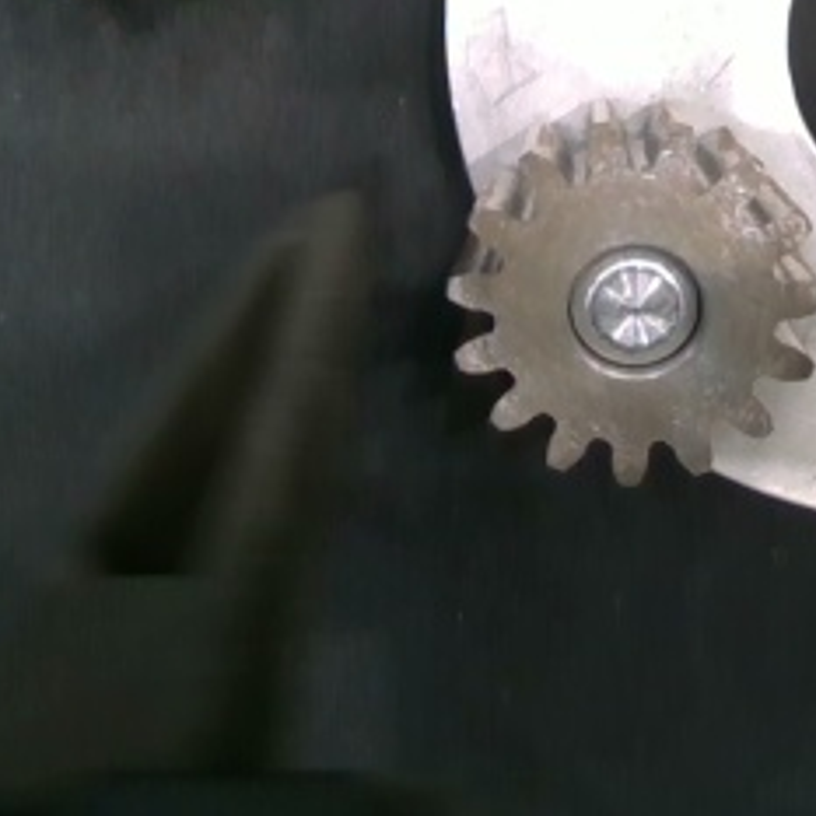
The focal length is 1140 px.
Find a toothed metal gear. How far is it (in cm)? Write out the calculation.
Position in the image: (632, 302)
Opposite edges: (501, 183), (769, 413)
Size in pixels = sqrt((769 - 501)**2 + (413 - 183)**2) = 353 px
Physical size ~ 3.9 cm
Distance = focal length * physical size / size in pixels = 1140 * 3.9 / 353 = 12.6 cm
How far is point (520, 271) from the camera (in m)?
0.12
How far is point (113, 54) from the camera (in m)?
0.15
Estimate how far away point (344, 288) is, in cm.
11.2
